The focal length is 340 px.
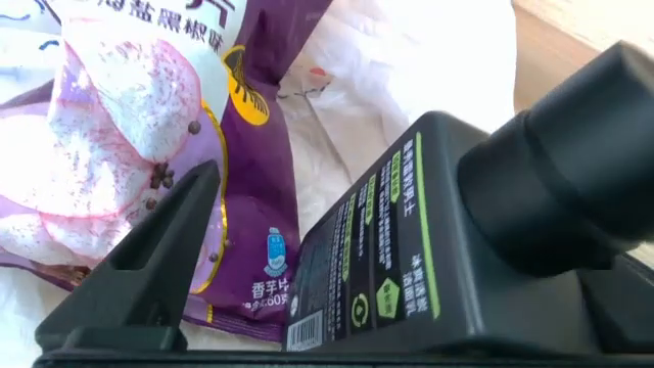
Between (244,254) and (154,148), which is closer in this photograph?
(154,148)

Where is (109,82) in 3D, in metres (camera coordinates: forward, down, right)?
(0.091, -0.028, -0.058)

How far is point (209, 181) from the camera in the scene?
4.33 inches

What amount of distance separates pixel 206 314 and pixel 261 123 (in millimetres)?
81

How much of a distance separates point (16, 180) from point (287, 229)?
9.4cm

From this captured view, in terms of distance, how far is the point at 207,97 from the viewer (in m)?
0.11

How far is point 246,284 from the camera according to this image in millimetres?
136

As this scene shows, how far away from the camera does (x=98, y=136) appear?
95mm

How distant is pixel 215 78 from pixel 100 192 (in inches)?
1.97

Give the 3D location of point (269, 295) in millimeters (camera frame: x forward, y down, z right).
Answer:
(144, 49, -23)

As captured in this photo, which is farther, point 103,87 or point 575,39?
point 575,39

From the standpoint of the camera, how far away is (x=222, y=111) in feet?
0.38

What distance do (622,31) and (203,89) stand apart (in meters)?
0.33

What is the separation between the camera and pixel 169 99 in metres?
0.10

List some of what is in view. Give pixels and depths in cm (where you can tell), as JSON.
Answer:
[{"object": "bottle", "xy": [410, 255]}, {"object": "chip packet", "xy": [134, 112], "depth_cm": 9.5}]

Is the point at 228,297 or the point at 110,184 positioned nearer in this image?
the point at 110,184

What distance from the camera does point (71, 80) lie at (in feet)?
0.28

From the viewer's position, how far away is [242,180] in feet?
0.43
